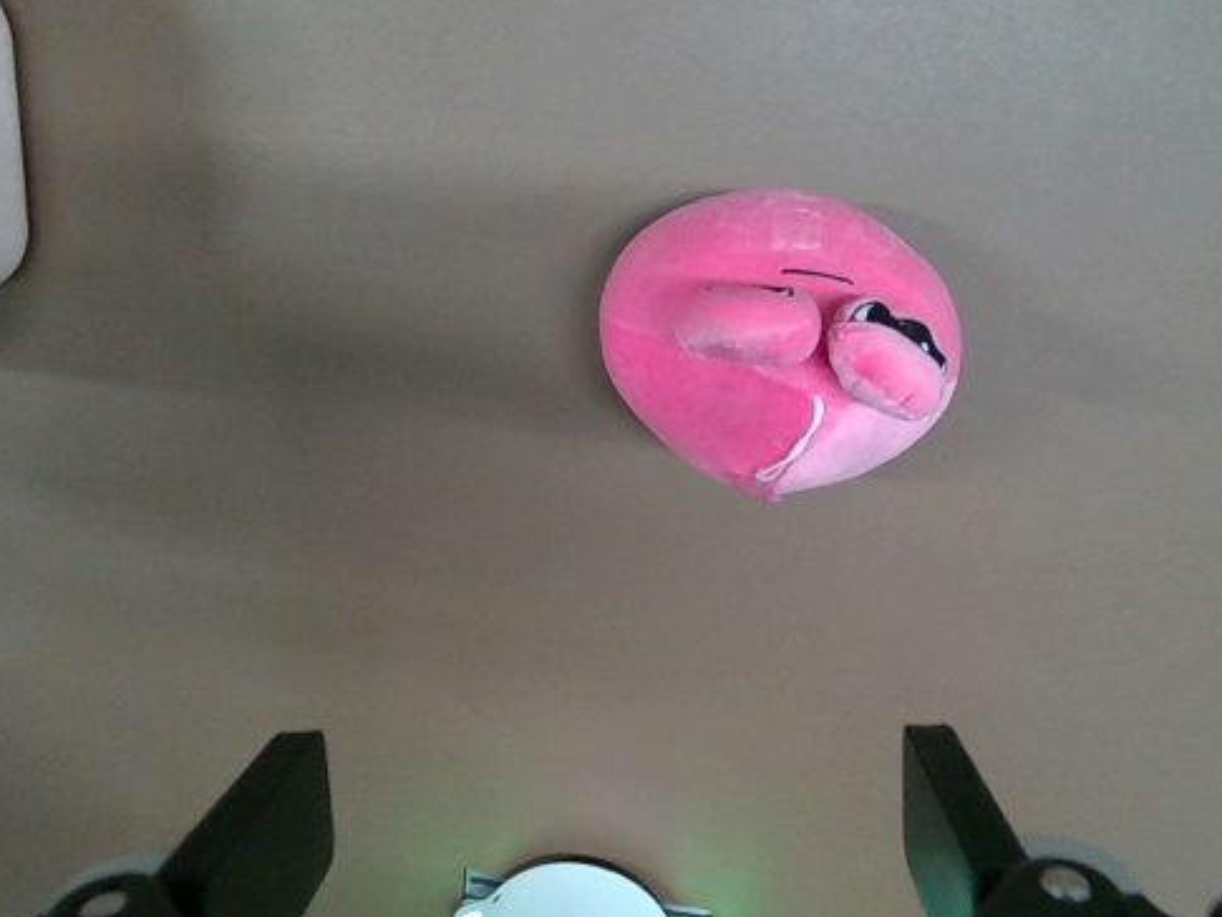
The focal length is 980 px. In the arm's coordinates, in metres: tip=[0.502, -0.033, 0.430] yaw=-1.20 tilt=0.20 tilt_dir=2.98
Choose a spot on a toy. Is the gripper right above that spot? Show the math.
Toy: pixel (774, 338)
Where the gripper would land: (711, 363)
Error right in the image ~ 0.026 m
Error up in the image ~ 0.015 m
Image right, in the arm's axes = (cos(yaw), sin(yaw)) = (cos(-1.20), sin(-1.20)) = (0.362, -0.932)
Image up, in the arm's axes = (-sin(yaw), cos(yaw)) = (0.932, 0.362)
Move = error right * image right + error up * image up = 0.026 * (0.362, -0.932) + 0.015 * (0.932, 0.362) = (0.023, -0.019) m
Target = tip + move = (0.502, -0.033) + (0.023, -0.019) = (0.525, -0.052) m
Distance to move = sqrt(0.023**2 + (-0.019)**2) = 0.030 m
Lined up (within 0.02 m)? 0.030 >= 0.02, so no
